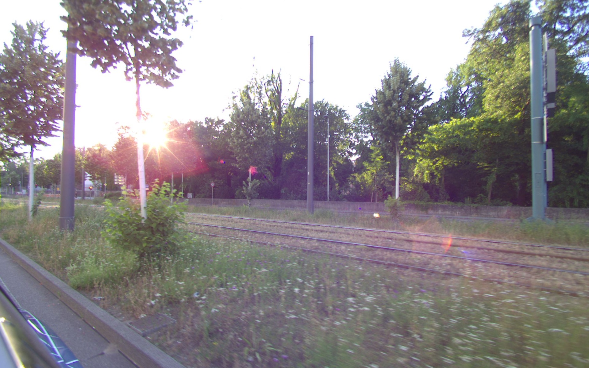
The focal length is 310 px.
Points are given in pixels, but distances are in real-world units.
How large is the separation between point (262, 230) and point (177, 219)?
5179mm

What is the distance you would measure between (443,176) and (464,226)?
16029mm

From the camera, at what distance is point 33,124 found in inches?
432

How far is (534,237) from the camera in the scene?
8.90m

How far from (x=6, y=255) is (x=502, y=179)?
2957 centimetres

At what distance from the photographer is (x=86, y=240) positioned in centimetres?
821

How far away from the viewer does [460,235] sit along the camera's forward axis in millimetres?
9197

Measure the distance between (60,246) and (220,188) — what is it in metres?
34.8

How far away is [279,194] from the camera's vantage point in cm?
3686

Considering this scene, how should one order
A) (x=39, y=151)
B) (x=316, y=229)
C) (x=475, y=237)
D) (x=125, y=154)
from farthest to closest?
(x=125, y=154)
(x=39, y=151)
(x=316, y=229)
(x=475, y=237)

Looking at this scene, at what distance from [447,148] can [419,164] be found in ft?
10.9

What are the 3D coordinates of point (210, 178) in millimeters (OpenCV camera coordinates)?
(-11100, -647, 43034)

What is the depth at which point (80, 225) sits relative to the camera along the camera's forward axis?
8940 mm

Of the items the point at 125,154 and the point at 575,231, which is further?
the point at 125,154

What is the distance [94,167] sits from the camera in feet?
128

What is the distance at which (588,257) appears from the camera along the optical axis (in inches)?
247

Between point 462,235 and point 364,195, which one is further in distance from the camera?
point 364,195

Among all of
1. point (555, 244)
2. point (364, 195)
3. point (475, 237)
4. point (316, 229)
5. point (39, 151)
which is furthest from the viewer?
point (364, 195)

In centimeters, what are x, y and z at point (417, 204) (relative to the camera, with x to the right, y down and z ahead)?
(978, 159, 2341)

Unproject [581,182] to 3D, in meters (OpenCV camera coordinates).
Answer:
(17.81, -0.06, 18.71)

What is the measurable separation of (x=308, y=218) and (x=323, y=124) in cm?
1808

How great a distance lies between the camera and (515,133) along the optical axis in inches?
835
